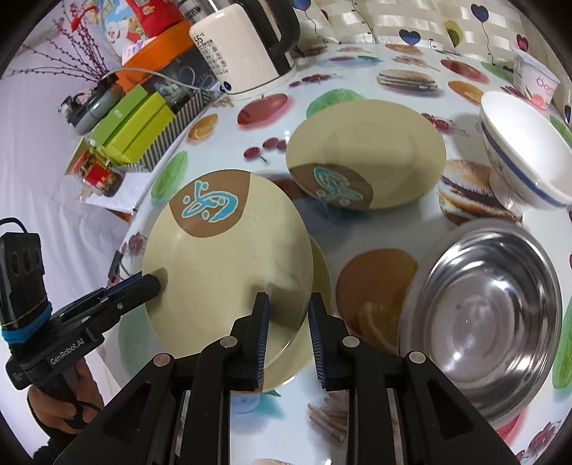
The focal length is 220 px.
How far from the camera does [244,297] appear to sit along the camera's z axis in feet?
0.47

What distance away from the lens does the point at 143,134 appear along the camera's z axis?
34.0cm

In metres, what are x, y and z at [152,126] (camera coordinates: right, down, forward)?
(-0.278, -0.242, 0.350)

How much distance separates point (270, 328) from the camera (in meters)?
0.13

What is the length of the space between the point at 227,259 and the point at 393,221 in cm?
12.8

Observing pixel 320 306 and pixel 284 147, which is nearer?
pixel 320 306

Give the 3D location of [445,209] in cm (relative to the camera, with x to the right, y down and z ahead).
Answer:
(12.9, -2.7, 14.1)

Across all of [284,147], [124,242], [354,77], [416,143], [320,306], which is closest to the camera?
[320,306]

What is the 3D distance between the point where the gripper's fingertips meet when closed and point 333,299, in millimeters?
38

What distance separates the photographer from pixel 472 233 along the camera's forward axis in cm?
9.3

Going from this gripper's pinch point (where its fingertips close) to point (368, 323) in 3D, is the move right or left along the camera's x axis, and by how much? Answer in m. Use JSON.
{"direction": "right", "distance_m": 0.055}

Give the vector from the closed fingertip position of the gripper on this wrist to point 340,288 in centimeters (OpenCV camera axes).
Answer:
(3.8, -0.4, 2.2)

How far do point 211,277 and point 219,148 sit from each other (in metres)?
0.21

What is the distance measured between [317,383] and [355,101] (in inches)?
10.80

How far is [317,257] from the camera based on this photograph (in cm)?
15.5

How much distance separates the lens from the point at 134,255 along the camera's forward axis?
0.27 metres

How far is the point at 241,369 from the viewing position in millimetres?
67

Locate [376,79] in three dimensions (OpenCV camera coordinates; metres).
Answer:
(0.133, -0.240, 0.237)

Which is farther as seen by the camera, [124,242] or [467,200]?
[124,242]

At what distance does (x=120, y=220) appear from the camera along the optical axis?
85.9 centimetres

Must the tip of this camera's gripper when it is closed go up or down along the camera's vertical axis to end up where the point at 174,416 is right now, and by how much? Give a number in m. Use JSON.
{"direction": "down", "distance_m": 0.020}

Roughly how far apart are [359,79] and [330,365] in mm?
354

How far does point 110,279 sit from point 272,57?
17.80 inches

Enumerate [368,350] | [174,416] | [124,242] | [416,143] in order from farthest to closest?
[124,242], [416,143], [368,350], [174,416]

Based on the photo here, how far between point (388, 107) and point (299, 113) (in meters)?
0.12

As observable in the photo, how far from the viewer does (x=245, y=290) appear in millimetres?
143

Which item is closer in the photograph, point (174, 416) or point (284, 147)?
point (174, 416)
